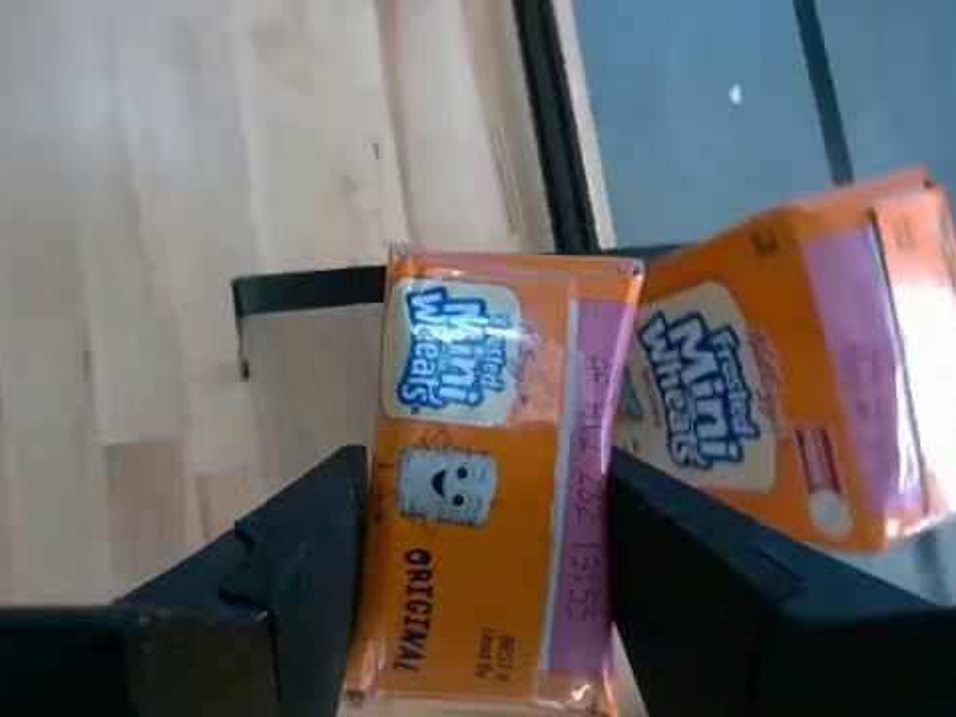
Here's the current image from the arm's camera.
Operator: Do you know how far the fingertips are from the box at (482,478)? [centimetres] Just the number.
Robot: 1.6
